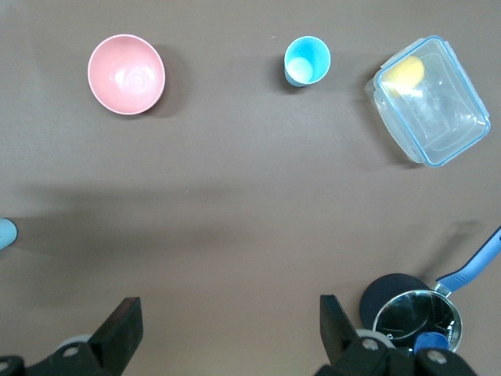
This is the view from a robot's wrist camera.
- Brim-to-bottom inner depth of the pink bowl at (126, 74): 3.8 cm
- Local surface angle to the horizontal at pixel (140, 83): 2°
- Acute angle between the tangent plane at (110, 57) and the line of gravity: 48°
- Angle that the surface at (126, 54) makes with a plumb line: 57°
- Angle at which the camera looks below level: 82°
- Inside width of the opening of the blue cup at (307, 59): 7.1 cm
